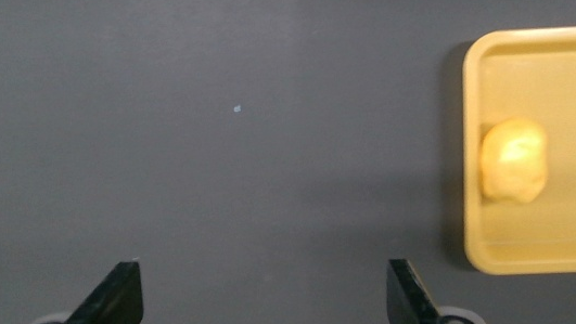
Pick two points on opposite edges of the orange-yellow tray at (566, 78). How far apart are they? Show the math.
Physical span: about 26.2 cm
Edges: (549, 29), (551, 270)
Apparent span = sqrt((551 - 549)^2 + (270 - 29)^2) = 241 px
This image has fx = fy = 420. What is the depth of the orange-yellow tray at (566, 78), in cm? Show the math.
Distance = focal length * physical span / apparent span = 420 * 26.2 / 241 = 45.7 cm
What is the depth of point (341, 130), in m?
0.479
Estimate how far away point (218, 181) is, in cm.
49.0
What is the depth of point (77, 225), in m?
0.501
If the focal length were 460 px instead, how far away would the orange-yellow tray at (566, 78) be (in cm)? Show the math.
Distance = focal length * physical span / apparent span = 460 * 26.2 / 241 = 50.0 cm
